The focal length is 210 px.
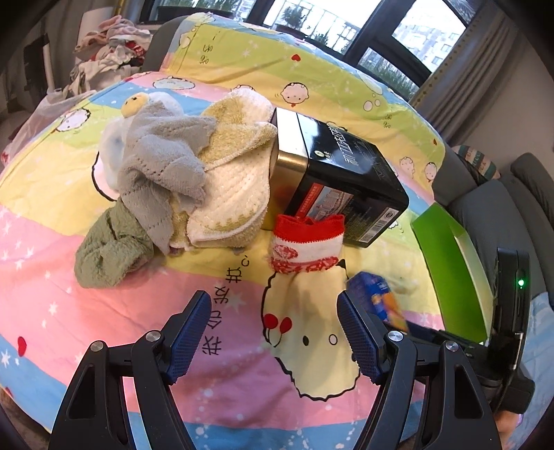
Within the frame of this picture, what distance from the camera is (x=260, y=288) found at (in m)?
0.178

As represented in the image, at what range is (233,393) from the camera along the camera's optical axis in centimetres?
11.5

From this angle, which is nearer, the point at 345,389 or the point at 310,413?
the point at 310,413

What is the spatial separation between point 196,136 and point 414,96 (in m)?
1.349

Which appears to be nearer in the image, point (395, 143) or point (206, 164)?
point (206, 164)

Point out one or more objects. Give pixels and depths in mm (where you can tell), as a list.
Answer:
- grey towel (159, 163): 114 mm
- cream towel (232, 180): 163 mm
- red-and-white sock (306, 242): 177 mm
- bedsheet (52, 312)
- black tin (341, 180): 167 mm
- crumpled cloth (113, 253): 105 mm

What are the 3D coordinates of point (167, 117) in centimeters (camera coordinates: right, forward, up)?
(-8.2, 13.0, 9.1)

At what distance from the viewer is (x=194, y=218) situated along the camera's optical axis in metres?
0.162

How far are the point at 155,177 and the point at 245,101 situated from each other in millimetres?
108

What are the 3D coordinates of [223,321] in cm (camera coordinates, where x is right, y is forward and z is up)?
(-3.8, 14.7, -6.3)

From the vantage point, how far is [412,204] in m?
0.439

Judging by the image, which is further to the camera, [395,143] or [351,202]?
[395,143]

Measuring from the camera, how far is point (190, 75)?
0.405 m

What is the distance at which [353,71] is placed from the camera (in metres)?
0.479

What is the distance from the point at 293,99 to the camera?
0.483 meters

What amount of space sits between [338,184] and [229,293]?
126 millimetres

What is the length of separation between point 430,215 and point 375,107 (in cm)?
39.7

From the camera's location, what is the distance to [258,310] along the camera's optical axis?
165 mm
